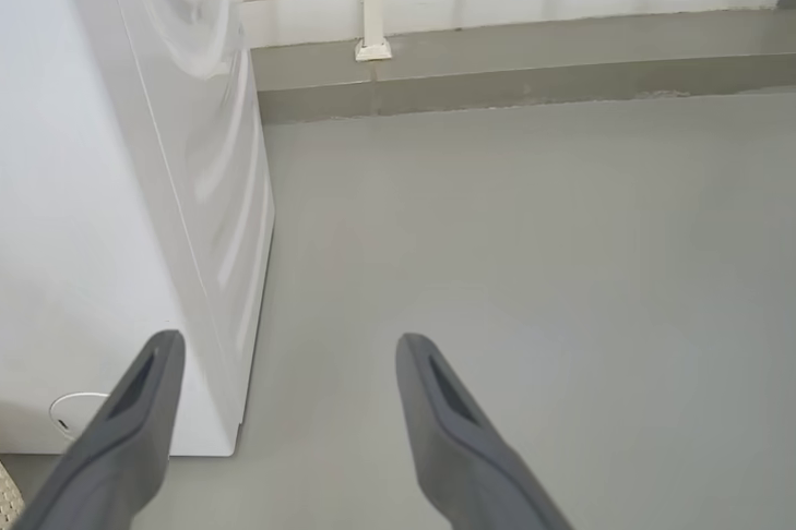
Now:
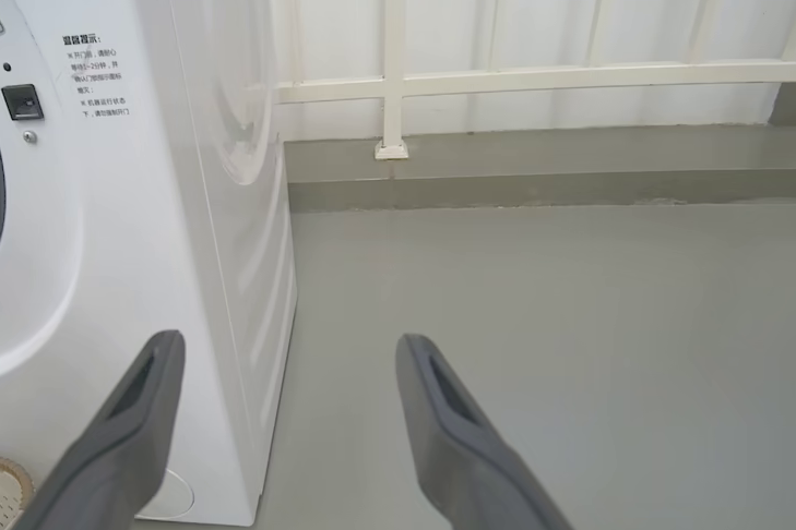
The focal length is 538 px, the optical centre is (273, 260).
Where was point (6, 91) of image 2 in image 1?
out of view
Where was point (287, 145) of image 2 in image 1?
[257, 50]
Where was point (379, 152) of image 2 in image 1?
[360, 52]
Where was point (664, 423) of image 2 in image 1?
[667, 326]
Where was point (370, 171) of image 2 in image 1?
[351, 74]
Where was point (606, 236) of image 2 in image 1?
[604, 133]
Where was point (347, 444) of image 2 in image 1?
[332, 364]
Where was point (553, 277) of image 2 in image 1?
[548, 179]
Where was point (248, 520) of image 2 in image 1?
[227, 450]
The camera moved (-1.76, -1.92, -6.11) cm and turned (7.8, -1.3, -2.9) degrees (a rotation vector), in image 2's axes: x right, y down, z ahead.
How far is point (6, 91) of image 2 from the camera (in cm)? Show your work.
In image 1: out of view, so can't triangulate
Depth by eye ≈ 33.6 cm
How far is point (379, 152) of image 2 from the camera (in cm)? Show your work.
In image 1: (360, 52)
Lens distortion: small
Corrected for the turn = (360, 52) rotated by (-7.8, 1.3, 2.9) degrees = (377, 136)
Disparity in y = 136 − 152 = -16 px
Pixels from centre = 136 − 260 = -124 px
Depth = (focal length × move down − pixels from centre × move ahead) / disparity = (538 × (-1.92) − (-124) × (-6.11)) / (-16) = (-1032.96 − 757.64) / (-16) = -1790.6 / (-16) = 111.9 cm
